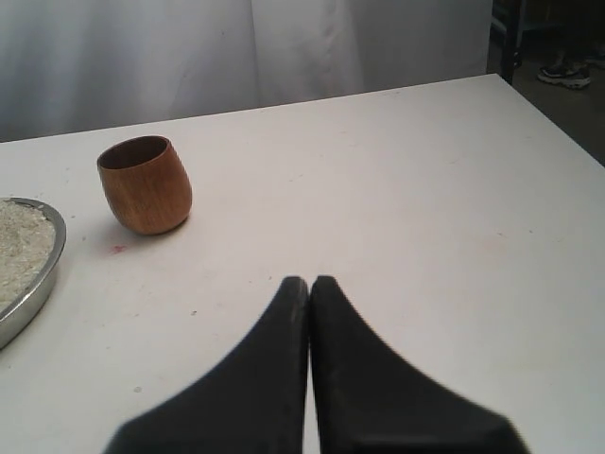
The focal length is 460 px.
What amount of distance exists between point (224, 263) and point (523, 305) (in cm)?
23.6

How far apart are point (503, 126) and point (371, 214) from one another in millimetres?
223

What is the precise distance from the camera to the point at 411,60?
0.825 m

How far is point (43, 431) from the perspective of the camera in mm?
294

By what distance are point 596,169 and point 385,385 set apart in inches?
18.54

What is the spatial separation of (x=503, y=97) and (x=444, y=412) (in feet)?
2.019

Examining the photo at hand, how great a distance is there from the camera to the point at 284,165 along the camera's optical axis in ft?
1.734

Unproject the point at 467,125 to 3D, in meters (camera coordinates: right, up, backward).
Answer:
(0.196, 0.098, -0.555)

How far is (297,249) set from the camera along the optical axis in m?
0.408

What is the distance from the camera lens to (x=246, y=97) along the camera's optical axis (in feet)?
2.734

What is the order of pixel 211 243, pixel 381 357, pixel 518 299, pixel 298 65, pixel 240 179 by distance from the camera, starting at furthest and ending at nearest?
pixel 298 65 → pixel 240 179 → pixel 211 243 → pixel 518 299 → pixel 381 357

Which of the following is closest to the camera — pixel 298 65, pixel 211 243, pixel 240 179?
pixel 211 243

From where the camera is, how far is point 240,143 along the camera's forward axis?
59.0cm

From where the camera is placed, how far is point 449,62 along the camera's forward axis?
832 mm

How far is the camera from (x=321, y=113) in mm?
632

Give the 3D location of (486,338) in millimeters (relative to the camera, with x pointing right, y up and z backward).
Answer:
(122, -86, -311)

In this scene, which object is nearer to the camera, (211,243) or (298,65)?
(211,243)

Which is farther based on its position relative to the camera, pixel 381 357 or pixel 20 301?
pixel 20 301

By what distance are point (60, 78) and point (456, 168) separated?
692mm

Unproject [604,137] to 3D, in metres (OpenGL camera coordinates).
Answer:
(1.126, 0.261, -1.749)

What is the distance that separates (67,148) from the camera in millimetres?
636

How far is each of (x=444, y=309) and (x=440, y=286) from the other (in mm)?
23

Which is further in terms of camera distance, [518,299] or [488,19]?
[488,19]
